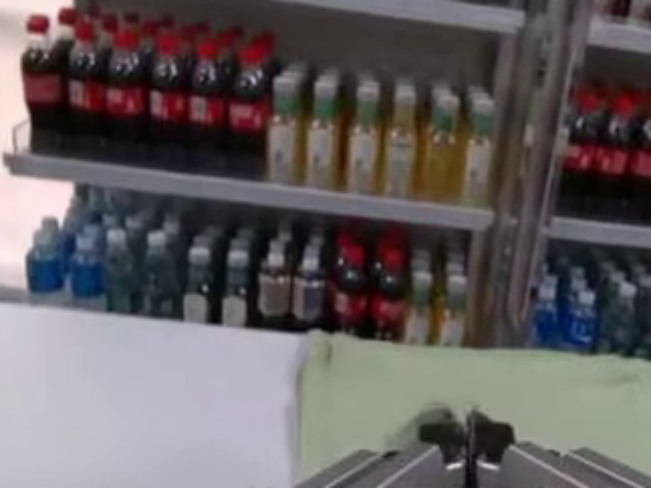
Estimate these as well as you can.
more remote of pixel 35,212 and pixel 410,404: Pixel 35,212
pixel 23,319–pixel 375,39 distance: 1.1 meters
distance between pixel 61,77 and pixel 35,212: 0.7 meters
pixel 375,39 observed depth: 1.5 meters
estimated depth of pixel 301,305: 1.3 meters
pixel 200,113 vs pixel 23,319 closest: Pixel 23,319
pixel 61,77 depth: 1.2 meters
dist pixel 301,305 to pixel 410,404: 0.8 meters
